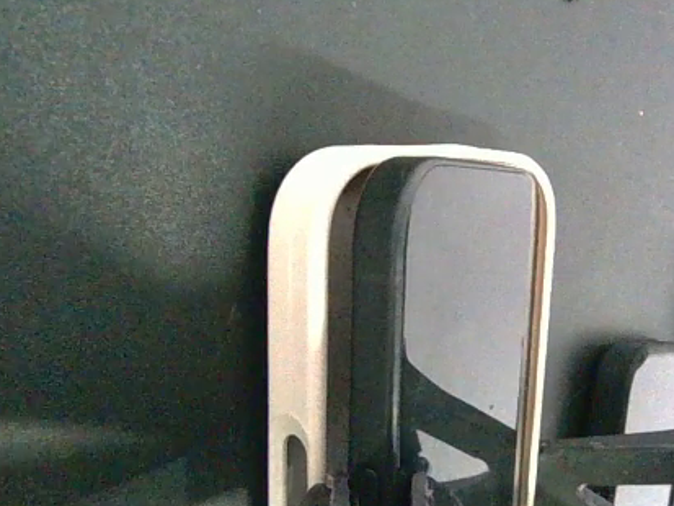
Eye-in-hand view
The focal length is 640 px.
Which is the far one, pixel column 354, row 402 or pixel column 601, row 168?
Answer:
pixel column 601, row 168
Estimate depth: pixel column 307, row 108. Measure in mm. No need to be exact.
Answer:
102
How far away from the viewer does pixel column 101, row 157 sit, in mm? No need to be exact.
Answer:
81
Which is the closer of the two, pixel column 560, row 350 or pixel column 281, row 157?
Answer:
pixel column 281, row 157
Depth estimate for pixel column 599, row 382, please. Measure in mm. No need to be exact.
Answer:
188
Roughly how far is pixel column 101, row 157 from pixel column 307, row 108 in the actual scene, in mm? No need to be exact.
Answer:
34
